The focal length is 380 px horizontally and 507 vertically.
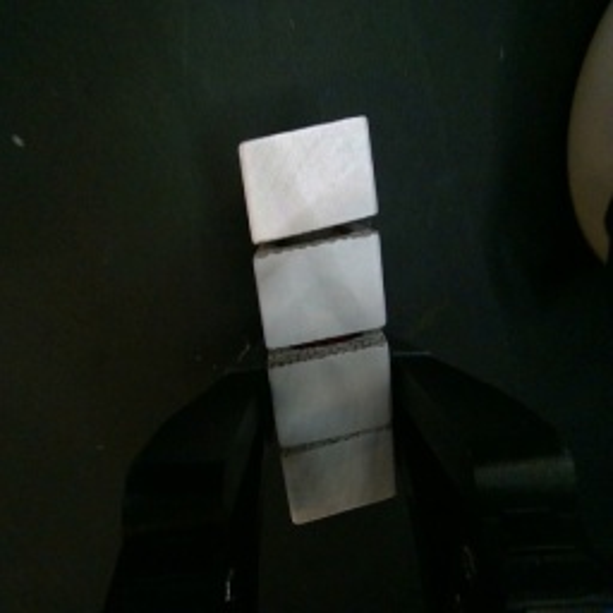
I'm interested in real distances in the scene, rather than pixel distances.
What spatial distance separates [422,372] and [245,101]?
0.088 metres

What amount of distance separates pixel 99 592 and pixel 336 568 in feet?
0.334

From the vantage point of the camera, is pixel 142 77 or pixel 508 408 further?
pixel 142 77

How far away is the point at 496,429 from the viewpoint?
0.076 m

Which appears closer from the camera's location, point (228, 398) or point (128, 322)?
point (228, 398)

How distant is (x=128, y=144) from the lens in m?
0.125

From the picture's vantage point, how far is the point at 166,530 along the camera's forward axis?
0.070 m

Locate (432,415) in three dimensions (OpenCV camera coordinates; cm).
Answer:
(3.0, 1.9, 9.0)

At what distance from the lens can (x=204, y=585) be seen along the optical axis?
0.065 meters

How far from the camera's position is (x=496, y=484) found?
7.0 centimetres

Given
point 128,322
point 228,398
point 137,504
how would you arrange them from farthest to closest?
point 128,322
point 228,398
point 137,504

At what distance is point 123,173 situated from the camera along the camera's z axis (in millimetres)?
127

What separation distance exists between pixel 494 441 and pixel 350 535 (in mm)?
109

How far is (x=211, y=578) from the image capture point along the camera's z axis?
66 mm

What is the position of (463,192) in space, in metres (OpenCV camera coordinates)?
(0.060, -0.033, 0.142)

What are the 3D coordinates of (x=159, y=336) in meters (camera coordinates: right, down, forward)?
(-0.055, 0.008, 0.140)

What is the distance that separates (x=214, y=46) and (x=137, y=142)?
0.114 feet

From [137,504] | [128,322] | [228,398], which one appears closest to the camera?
[137,504]

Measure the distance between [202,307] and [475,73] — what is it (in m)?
0.118

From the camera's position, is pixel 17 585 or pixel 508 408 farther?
pixel 17 585

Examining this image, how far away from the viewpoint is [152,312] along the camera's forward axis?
0.138 m

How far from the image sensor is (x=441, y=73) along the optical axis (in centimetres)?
13.3

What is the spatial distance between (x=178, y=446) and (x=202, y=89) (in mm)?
89
